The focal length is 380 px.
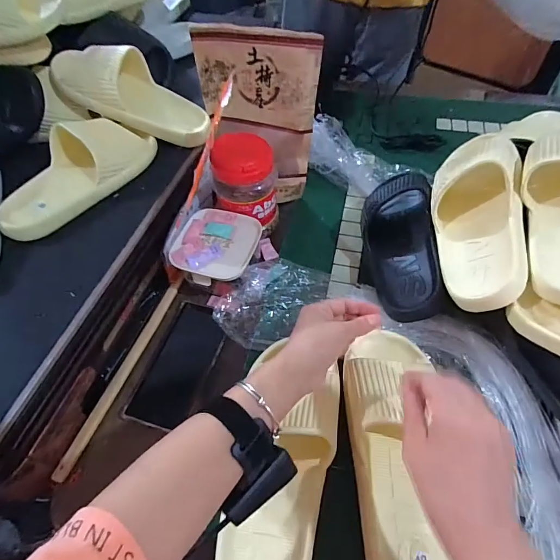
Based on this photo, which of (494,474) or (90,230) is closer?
(494,474)

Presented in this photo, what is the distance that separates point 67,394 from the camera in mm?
406

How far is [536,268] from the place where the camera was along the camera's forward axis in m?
0.386

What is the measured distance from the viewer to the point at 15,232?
0.444m

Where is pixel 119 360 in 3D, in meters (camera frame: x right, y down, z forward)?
(-0.208, 0.104, 0.489)

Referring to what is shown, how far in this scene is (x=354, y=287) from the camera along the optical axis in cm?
51.8

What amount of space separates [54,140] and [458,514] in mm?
600

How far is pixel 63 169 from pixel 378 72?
0.712 metres

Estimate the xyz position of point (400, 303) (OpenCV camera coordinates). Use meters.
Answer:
(0.149, 0.029, 0.466)

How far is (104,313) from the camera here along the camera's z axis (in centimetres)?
44.1

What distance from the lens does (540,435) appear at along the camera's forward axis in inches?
15.29

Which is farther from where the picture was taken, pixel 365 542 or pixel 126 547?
pixel 365 542

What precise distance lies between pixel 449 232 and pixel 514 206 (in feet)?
0.238

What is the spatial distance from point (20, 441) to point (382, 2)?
96.4cm

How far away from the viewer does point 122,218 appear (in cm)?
53.0

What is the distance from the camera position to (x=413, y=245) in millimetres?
504

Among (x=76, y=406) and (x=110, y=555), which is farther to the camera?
(x=76, y=406)

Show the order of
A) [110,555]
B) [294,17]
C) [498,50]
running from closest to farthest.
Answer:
[110,555] → [294,17] → [498,50]

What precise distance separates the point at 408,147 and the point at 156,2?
0.612m

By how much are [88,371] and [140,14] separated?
2.351 feet

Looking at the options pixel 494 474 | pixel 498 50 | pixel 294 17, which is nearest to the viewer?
pixel 494 474

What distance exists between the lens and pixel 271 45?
1.621 feet

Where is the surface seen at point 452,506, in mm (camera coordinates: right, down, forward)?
(110, 145, 241)
